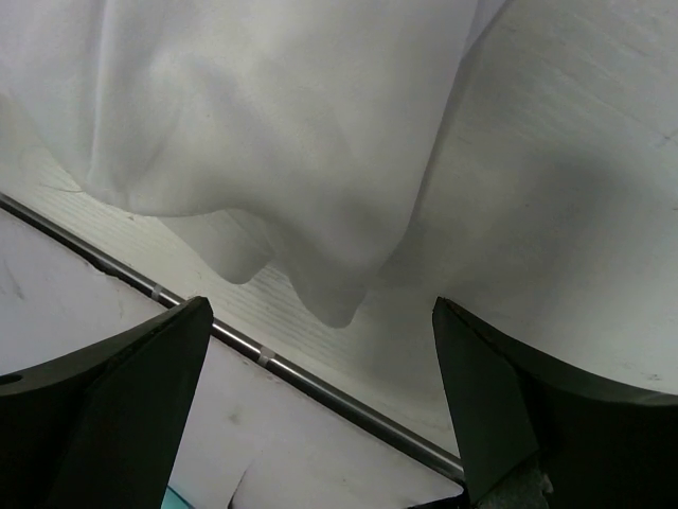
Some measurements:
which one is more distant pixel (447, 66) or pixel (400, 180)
pixel (400, 180)
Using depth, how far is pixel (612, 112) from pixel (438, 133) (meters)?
0.040
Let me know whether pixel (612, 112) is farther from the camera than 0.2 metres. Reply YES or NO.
NO
